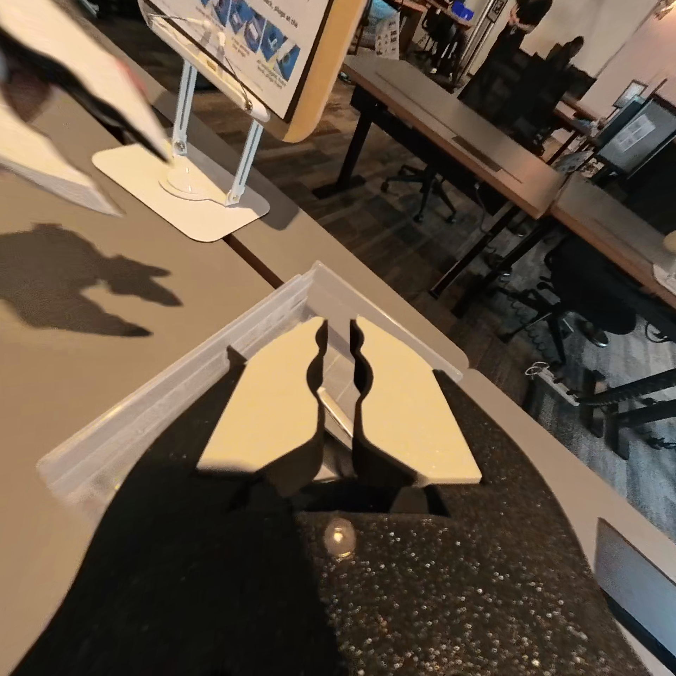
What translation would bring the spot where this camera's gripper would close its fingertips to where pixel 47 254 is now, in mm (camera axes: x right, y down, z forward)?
(-337, -89, 183)

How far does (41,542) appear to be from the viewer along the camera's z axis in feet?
0.71

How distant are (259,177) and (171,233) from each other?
22.9cm

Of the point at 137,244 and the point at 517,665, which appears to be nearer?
the point at 517,665

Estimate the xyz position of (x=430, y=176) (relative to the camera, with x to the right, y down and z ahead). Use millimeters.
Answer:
(711, -1247, 2191)

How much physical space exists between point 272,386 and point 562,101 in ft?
14.69

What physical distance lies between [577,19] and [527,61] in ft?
16.92

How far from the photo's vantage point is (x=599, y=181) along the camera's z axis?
6.526 feet

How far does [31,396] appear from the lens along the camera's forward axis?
0.26m

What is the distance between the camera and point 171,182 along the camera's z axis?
442 mm

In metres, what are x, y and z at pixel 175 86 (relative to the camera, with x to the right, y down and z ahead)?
(-1.162, -1.800, 2.033)

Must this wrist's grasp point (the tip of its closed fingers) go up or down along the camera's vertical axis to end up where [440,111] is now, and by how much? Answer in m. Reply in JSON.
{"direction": "up", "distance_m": 1.132}

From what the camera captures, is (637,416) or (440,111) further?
(637,416)

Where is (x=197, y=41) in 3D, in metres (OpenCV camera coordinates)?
(-0.178, -0.377, 0.360)

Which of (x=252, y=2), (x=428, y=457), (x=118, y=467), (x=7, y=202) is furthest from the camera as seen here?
(x=7, y=202)

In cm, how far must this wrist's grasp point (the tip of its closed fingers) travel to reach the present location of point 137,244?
37.1

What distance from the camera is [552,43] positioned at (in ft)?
16.01

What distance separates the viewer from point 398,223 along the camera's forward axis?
2.13 meters

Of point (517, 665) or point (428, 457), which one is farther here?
point (428, 457)

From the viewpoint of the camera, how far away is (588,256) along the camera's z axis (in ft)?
3.94

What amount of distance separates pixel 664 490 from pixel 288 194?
111.82 inches

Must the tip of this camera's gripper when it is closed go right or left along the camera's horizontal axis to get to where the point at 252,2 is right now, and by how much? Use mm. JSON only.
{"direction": "left", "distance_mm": 94}

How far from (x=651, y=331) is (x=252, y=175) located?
12.355ft

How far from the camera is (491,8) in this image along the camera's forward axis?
456.4 centimetres

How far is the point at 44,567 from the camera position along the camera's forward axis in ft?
0.69

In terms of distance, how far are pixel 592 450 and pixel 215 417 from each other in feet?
7.16

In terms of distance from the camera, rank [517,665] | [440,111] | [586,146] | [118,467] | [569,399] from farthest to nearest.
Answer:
[586,146]
[569,399]
[440,111]
[118,467]
[517,665]
